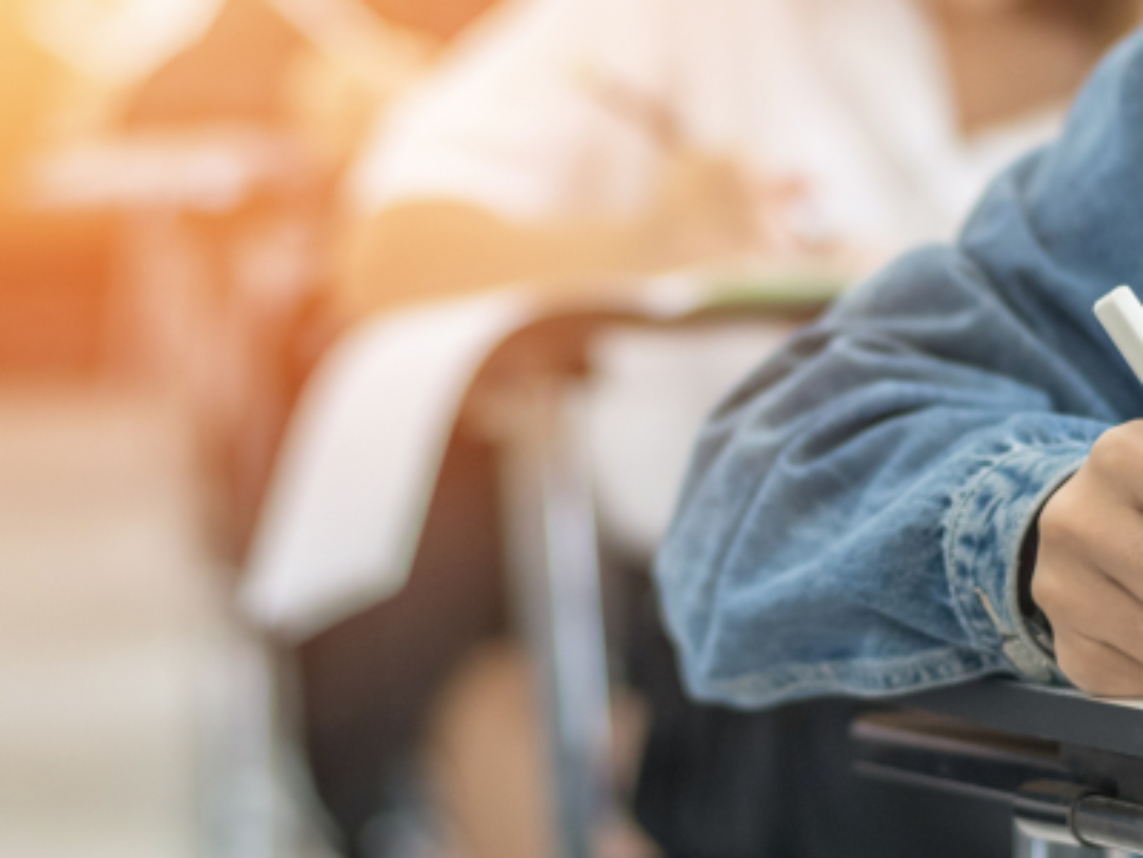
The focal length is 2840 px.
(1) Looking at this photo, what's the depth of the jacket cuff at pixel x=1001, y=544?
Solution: Approx. 88.3 centimeters.
